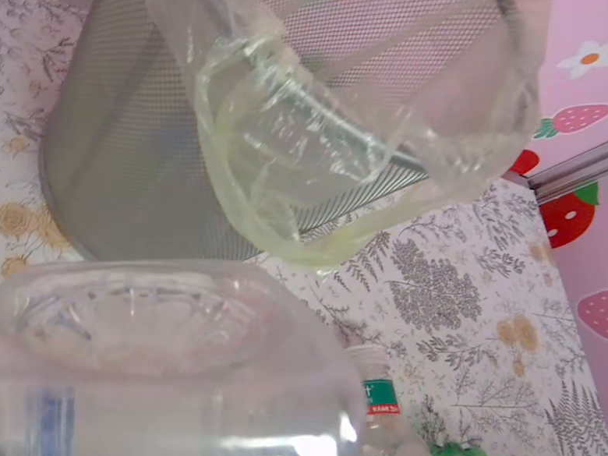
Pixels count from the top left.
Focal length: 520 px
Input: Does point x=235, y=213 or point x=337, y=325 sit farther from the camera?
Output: Point x=337, y=325
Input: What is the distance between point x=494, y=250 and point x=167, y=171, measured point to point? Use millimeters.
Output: 613 millimeters
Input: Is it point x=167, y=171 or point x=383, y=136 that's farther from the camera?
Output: Point x=167, y=171
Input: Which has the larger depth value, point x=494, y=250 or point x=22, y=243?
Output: Point x=494, y=250
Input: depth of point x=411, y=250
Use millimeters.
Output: 705 millimeters
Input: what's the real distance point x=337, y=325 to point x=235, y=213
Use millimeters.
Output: 319 millimeters
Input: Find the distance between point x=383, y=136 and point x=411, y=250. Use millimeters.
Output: 498 millimeters
